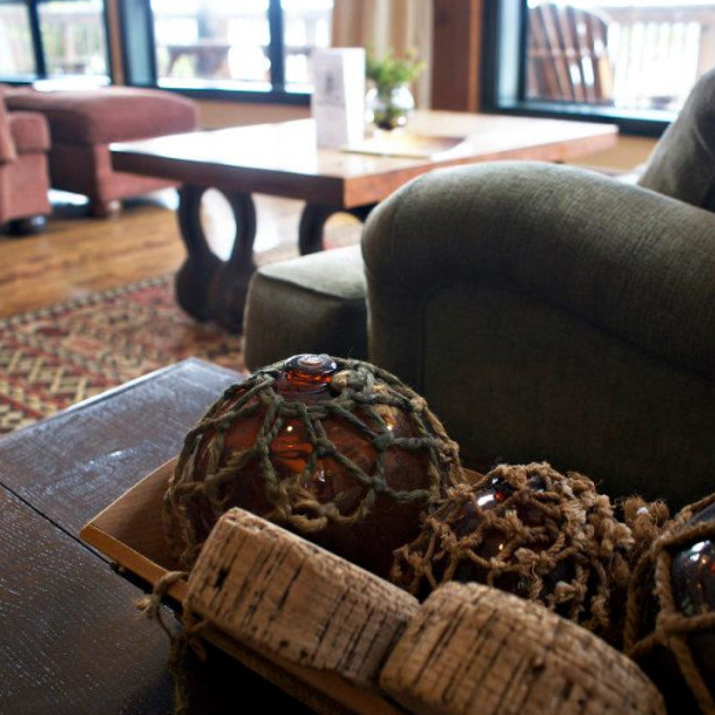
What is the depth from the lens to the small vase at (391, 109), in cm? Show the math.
Edge pixels: (366, 107), (415, 107)
Physical size across the view: about 13.4 cm
Size in the image = 415 - 366 = 49 px
Focal length: about 840 px
Depth = focal length * physical size / size in the image = 840 * 13.4 / 49 = 229.7 cm
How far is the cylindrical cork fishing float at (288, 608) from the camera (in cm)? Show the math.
Edge pixels: (200, 551), (390, 649)
Physical size across the view: about 9.6 cm
Size in the image = sqrt((390 - 200)^2 + (649 - 551)^2) = 214 px
Depth = focal length * physical size / size in the image = 840 * 9.6 / 214 = 37.7 cm
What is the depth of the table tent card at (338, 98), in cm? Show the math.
Edge pixels: (339, 47), (338, 149)
Physical size across the view: about 26.5 cm
Size in the image = sqrt((339 - 338)^2 + (149 - 47)^2) = 102 px
Depth = focal length * physical size / size in the image = 840 * 26.5 / 102 = 218.2 cm
